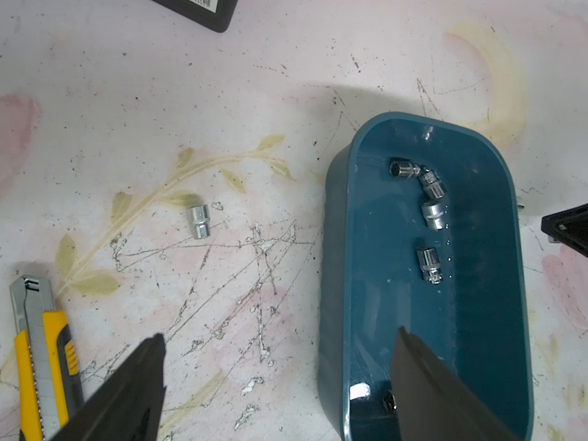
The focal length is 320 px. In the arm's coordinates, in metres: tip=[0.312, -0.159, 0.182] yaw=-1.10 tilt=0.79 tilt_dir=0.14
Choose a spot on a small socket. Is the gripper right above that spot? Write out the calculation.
Small socket: pixel (198, 213)
Spot straight below the gripper: (212, 301)
Error right in the picture ≈ -0.015 m
Error up in the picture ≈ 0.060 m
Picture right, in the arm's axes = (cos(yaw), sin(yaw)) = (cos(-1.10), sin(-1.10)) = (0.454, -0.891)
Picture up, in the arm's axes = (-sin(yaw), cos(yaw)) = (0.891, 0.454)
Move = error right × picture right + error up × picture up = -0.015 × (0.454, -0.891) + 0.060 × (0.891, 0.454) = (0.047, 0.041) m
Goal = tip + move = (0.312, -0.159) + (0.047, 0.041) = (0.359, -0.118) m
Length of the move = √(0.047² + 0.041²) = 0.062 m
Lined up (within 0.02 m)? 0.062 ≥ 0.02, so no
